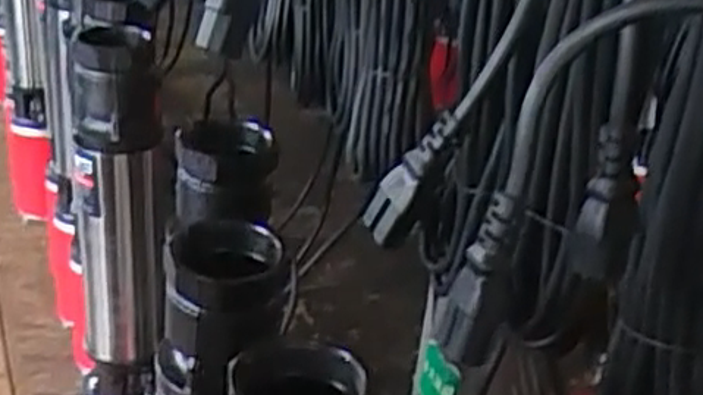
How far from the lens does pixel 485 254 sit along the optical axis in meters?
0.34

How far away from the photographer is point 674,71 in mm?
390

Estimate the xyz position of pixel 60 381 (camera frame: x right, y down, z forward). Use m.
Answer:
(-0.305, 0.192, 0.979)

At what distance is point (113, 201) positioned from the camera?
2.200 feet

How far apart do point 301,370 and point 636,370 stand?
0.19m

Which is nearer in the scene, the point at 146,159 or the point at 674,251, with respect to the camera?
the point at 674,251

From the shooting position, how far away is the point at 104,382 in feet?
2.49

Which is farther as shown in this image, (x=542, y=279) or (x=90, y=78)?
(x=90, y=78)

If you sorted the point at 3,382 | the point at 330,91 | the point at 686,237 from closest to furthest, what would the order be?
the point at 686,237, the point at 330,91, the point at 3,382

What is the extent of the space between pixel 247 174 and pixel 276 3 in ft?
1.27

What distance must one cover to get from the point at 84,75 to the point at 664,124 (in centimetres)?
39.1

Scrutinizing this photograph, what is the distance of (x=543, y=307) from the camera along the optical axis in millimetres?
547

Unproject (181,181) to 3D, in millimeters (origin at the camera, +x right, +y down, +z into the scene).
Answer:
(-95, -9, 527)

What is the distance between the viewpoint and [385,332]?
1.09 metres

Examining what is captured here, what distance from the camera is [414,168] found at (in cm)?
40.8

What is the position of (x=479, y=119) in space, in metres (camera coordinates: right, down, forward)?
(0.071, -0.043, 0.531)

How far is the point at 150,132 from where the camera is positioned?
66.0cm

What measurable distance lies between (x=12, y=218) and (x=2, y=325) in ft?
0.70

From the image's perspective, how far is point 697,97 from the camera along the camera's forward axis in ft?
1.29

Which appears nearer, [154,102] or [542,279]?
[542,279]

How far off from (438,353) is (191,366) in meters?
0.30

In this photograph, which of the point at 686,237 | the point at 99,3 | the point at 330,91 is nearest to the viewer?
the point at 686,237

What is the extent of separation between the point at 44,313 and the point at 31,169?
430 mm
